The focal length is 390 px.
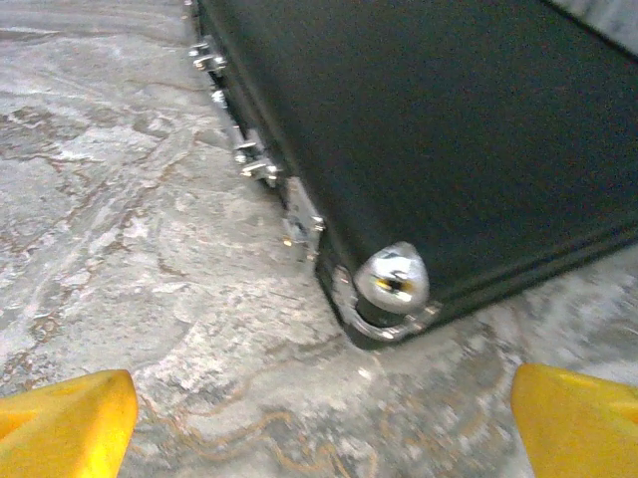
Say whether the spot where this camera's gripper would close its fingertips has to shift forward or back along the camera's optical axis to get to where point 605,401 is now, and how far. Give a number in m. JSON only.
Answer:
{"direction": "back", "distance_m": 0.022}

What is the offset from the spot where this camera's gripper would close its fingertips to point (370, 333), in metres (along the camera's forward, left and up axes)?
(0.038, -0.016, 0.004)

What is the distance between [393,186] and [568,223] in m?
0.066

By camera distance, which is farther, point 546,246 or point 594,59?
point 594,59

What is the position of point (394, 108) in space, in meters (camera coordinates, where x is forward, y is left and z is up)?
(0.160, -0.030, 0.054)

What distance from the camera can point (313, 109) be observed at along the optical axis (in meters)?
0.155

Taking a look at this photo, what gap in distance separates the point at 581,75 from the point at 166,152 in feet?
0.744

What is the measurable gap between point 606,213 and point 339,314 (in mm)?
109

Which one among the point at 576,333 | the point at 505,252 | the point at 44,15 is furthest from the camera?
the point at 44,15

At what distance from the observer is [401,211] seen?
131 mm

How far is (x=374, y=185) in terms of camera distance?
0.446ft

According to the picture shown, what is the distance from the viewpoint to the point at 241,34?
191mm

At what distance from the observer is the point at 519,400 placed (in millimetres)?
92

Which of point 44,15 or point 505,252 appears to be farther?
point 44,15

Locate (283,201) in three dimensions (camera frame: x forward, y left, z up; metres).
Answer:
(0.182, 0.017, 0.018)

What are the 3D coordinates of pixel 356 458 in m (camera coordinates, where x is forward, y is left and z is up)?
(0.145, -0.013, -0.082)

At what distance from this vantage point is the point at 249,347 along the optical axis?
0.166m

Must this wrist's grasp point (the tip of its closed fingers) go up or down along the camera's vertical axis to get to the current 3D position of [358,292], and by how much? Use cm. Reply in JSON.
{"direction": "up", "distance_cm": 1.9}

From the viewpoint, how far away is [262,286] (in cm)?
18.4

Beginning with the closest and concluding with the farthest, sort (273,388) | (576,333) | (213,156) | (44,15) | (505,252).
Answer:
(505,252)
(273,388)
(576,333)
(213,156)
(44,15)

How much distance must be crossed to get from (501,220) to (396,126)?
0.177 feet

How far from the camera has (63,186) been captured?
0.210 metres

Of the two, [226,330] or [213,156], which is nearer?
[226,330]

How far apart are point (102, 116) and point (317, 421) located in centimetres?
22.4

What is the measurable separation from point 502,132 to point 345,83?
69mm

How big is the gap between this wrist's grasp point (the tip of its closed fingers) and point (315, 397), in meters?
0.069

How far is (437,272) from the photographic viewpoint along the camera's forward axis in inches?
4.81
